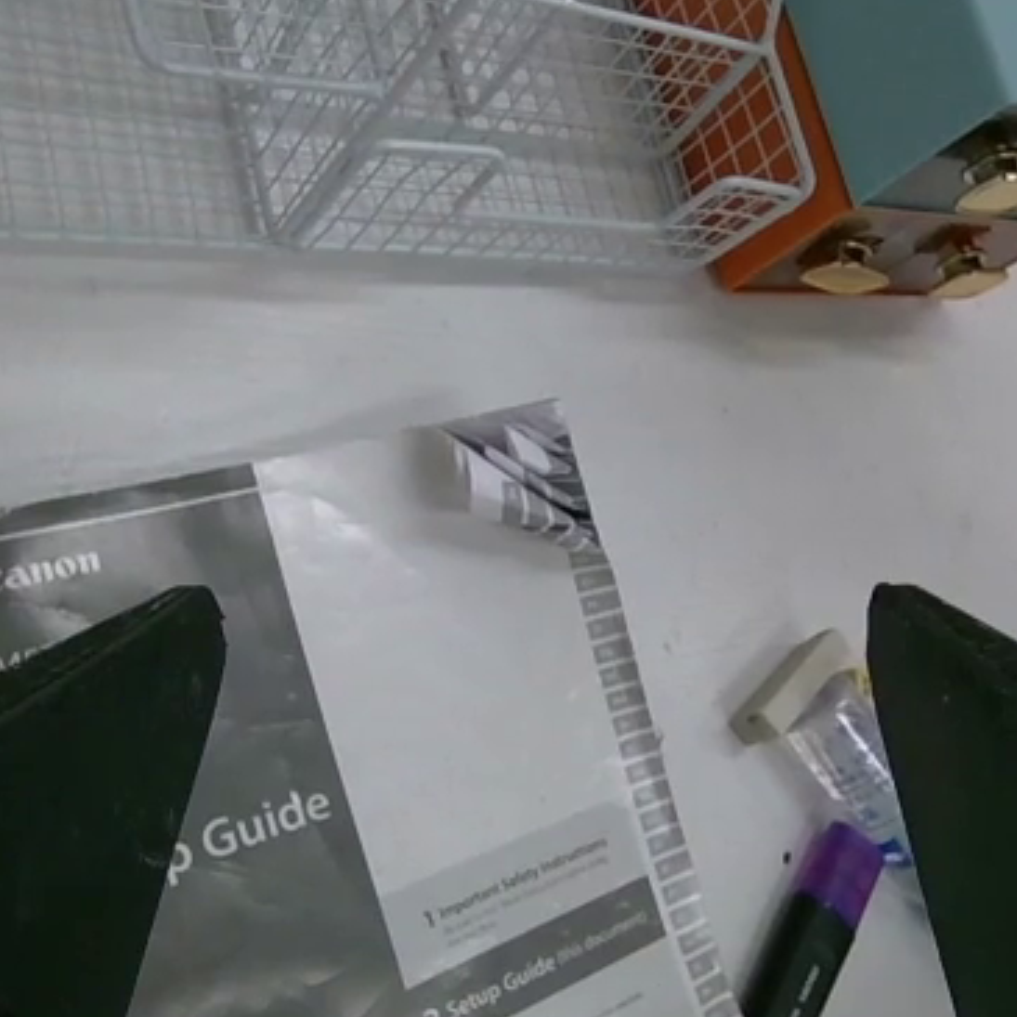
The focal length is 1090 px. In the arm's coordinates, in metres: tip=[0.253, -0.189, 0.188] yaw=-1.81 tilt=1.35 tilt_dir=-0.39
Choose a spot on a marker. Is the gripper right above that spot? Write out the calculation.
Marker: pixel (814, 932)
Spot straight below the gripper: (190, 785)
Error right in the picture ≈ 0.211 m
Error up in the picture ≈ -0.035 m
Picture right, in the arm's axes = (cos(yaw), sin(yaw)) = (cos(-1.81), sin(-1.81)) = (-0.237, -0.972)
Picture up, in the arm's axes = (-sin(yaw), cos(yaw)) = (0.972, -0.237)
Move = error right × picture right + error up × picture up = 0.211 × (-0.237, -0.972) + (-0.035) × (0.972, -0.237) = (-0.084, -0.197) m
Goal = tip + move = (0.253, -0.189) + (-0.084, -0.197) = (0.169, -0.386) m
Length of the move = √((-0.084)² + (-0.197)²) = 0.214 m
Lined up (within 0.02 m)? 0.214 ≥ 0.02, so no
